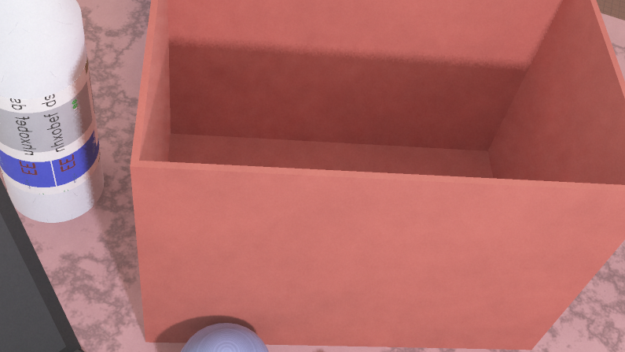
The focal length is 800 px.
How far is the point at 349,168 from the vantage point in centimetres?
71.2

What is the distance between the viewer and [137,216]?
1.502 feet

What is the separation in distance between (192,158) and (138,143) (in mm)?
267

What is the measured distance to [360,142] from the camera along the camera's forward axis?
72.8 centimetres

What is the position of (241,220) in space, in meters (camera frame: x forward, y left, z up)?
(0.465, 0.041, -0.026)

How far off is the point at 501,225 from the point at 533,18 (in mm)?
206

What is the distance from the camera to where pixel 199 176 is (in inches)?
16.86

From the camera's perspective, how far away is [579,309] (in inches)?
26.00

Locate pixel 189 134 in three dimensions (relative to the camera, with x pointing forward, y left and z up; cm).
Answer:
(71.0, 10.9, 3.7)

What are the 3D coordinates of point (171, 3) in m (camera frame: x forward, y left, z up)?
(0.586, 0.103, 0.126)

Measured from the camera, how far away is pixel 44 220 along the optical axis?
64.1cm

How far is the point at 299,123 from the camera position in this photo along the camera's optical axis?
2.305 ft

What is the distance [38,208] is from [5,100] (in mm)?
127

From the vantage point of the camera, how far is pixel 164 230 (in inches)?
18.55

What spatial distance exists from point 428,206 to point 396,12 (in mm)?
198

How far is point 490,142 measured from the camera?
2.406ft

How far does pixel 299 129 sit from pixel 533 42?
0.213 meters
